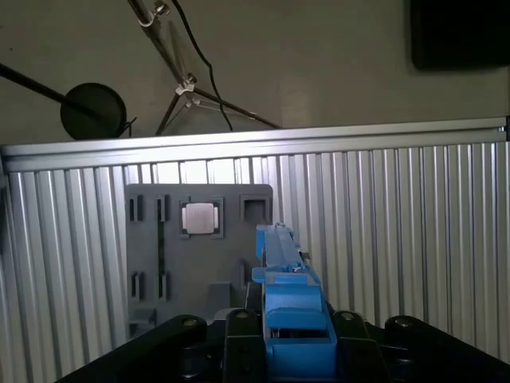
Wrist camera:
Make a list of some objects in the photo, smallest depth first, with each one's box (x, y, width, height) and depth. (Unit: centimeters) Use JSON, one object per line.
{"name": "gray plastic board", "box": [125, 184, 148, 152], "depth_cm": 44.5}
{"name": "black metal tripod", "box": [128, 0, 152, 136], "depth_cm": 51.3}
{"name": "black round base", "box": [61, 83, 66, 57], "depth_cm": 118.8}
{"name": "black box", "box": [409, 0, 101, 70], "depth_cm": 125.5}

